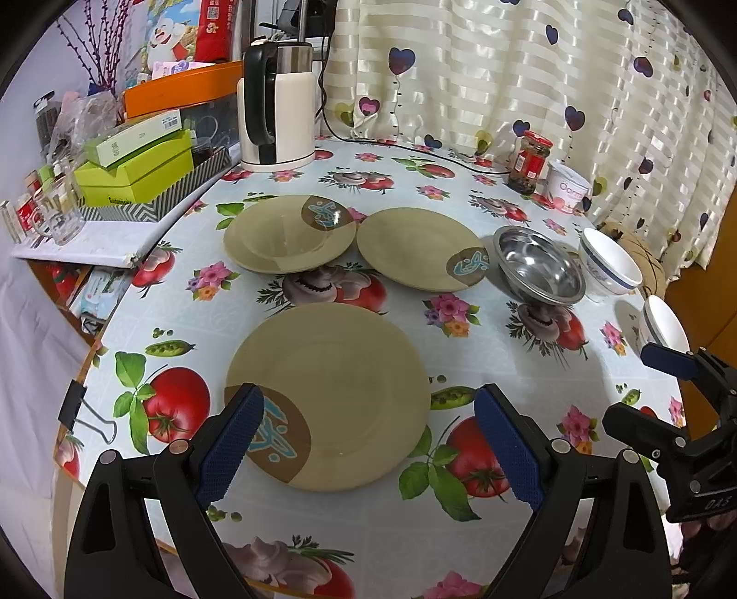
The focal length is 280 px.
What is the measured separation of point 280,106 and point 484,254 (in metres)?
0.374

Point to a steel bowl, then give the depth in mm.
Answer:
[539, 267], 312 mm

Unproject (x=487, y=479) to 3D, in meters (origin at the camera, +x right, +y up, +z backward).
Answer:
(0.088, -0.123, -0.165)

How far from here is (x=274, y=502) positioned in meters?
0.145

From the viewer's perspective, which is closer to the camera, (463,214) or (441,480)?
(441,480)

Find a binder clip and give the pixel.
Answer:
[76,406]

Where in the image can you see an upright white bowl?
(611, 263)

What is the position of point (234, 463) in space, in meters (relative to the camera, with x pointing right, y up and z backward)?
(-0.045, -0.053, -0.079)

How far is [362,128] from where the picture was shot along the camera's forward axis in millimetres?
570

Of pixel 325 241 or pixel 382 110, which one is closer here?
pixel 325 241

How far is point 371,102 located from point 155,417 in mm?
689

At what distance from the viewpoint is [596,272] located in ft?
0.857

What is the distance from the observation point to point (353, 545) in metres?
0.133

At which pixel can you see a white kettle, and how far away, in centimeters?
(277, 106), 34.4 centimeters

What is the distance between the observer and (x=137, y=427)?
15.7cm

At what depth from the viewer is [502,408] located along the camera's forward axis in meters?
0.089

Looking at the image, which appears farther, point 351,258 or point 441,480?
point 351,258

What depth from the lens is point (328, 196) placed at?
0.377 metres

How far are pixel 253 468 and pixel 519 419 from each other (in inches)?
6.47

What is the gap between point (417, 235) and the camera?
1.061 ft
